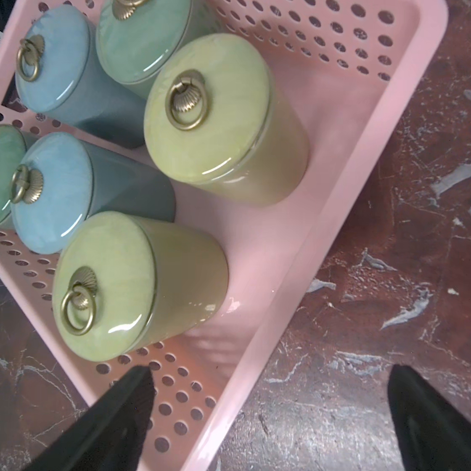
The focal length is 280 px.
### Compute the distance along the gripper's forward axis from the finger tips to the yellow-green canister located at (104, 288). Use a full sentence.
Looking down the gripper's axis, the fingertips are behind the yellow-green canister by 0.059 metres.

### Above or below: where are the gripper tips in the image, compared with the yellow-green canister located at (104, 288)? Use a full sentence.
In the image, the gripper tips are below the yellow-green canister located at (104, 288).

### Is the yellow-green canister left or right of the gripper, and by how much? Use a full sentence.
The side offset from the fingertips to the yellow-green canister works out to 0.091 metres left.

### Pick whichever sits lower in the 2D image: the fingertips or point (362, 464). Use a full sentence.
In the 2D image, point (362, 464) appears lower than the fingertips.

